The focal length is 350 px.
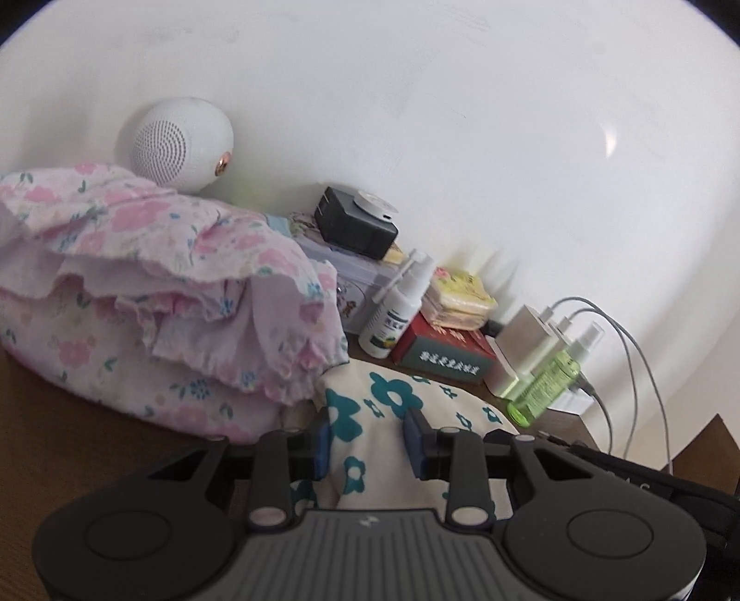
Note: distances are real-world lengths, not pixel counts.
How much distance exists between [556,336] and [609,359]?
1.192 ft

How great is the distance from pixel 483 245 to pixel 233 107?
283 mm

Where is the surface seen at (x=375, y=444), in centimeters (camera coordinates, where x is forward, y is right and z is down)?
(13.1, 0.2, 4.3)

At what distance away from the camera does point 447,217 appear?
0.324 meters

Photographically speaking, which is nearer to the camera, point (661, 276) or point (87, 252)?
point (87, 252)

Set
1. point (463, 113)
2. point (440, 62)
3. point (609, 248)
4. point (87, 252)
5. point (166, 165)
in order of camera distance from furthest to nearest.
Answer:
point (609, 248) → point (463, 113) → point (440, 62) → point (166, 165) → point (87, 252)

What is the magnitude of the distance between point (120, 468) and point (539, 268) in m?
0.437

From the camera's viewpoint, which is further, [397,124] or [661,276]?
[661,276]

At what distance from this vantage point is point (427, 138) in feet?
0.889

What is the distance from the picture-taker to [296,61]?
0.209 metres

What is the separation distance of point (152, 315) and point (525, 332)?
0.326 m

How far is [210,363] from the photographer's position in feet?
0.430

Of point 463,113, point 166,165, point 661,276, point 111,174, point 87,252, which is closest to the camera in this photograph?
point 87,252

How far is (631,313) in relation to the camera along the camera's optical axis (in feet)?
1.541

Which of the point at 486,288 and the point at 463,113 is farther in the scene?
the point at 486,288

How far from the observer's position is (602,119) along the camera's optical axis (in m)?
0.261

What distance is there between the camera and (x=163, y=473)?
0.069 m

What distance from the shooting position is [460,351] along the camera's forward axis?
0.298 m

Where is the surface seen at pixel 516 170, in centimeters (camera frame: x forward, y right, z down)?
(29.9, 14.8, -16.6)

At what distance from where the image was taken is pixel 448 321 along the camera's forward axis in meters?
0.310

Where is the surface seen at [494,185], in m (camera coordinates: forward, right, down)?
(0.307, 0.124, -0.149)

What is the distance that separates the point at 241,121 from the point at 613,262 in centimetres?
48.7

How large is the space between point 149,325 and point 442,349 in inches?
9.00
